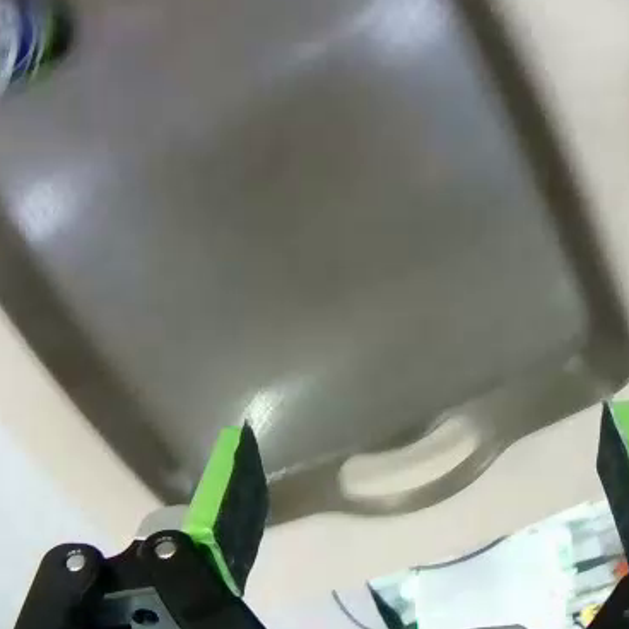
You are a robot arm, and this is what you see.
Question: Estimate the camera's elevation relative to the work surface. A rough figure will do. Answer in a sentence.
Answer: The lens's height over the work surface is 0.28m.

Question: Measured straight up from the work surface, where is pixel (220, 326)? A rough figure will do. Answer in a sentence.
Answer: Pixel (220, 326) is 0.00m above the work surface.

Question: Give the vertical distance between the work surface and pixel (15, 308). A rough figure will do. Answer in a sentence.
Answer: Relative to the work surface, the height of pixel (15, 308) is 0.02m.

